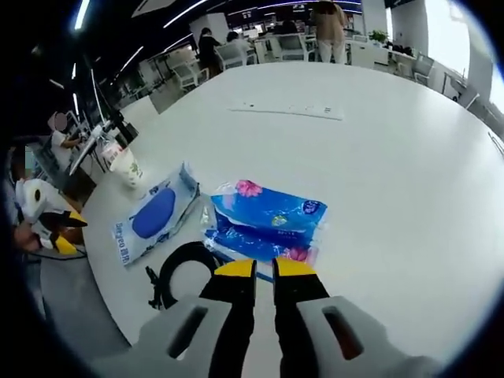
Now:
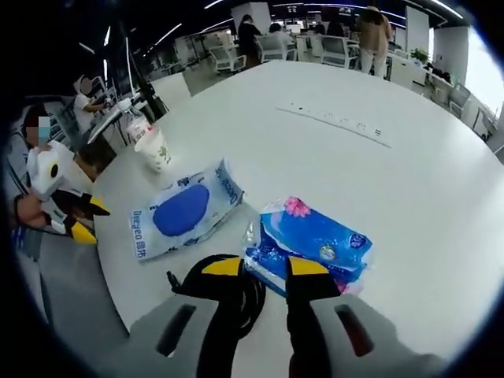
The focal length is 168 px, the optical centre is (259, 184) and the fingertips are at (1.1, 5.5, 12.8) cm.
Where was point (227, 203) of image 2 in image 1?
[188, 197]
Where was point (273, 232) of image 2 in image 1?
[225, 211]
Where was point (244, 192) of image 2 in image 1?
[199, 184]
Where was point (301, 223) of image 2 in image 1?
[253, 201]
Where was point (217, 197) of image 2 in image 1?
[181, 195]
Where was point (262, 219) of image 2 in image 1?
[213, 200]
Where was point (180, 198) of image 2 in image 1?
[152, 203]
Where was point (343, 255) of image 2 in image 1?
[296, 221]
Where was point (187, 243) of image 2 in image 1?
[160, 240]
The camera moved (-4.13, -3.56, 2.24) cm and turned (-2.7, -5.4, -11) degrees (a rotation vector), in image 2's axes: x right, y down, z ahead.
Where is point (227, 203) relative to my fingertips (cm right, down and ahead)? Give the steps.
In image 1: (188, 197)
Lens distortion: small
Corrected for the turn = (188, 197) rotated by (2.7, 5.4, 11) degrees = (206, 177)
Parallax in y = 177 − 203 = -26 px
Pixels from centre = 177 − 184 = -7 px
Depth = (focal length × move down − pixels from centre × move ahead) ÷ parallax = (168 × (-3.56) − (-7) × 2.24) ÷ (-26) = (-598.08 − (-15.68)) ÷ (-26) = -582.4 ÷ (-26) = 22.4 cm
Right of the camera = (x − centre x) × depth ÷ focal length = (227 − 259) × 22.4 ÷ 168 = -4.3 cm
Down from the camera = (y − centre y) × depth ÷ focal length = (203 − 184) × 22.4 ÷ 168 = 2.5 cm
From the fingertips = (right, down, depth) − fingertips = (-4.3, 2.5, 22.4) − (1.1, 5.5, 12.8) = (-5.4, -3.0, 9.6) cm
Would closing now pinch that exact spot? no
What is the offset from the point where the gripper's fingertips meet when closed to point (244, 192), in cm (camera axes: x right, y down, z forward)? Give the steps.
In image 1: (199, 184)
Lens distortion: too large to triangulate
Estimated depth ≈ 24.9 cm
Right of the camera = (x − centre x) × depth ÷ focal length = (244 − 259) × 24.9 ÷ 168 = -2.2 cm
Down from the camera = (y − centre y) × depth ÷ focal length = (192 − 184) × 24.9 ÷ 168 = 1.2 cm
From the fingertips = (right, down, depth) − fingertips = (-2.2, 1.2, 24.9) − (1.1, 5.5, 12.8) = (-3.3, -4.3, 12.1) cm
Would closing now pinch that exact spot? no
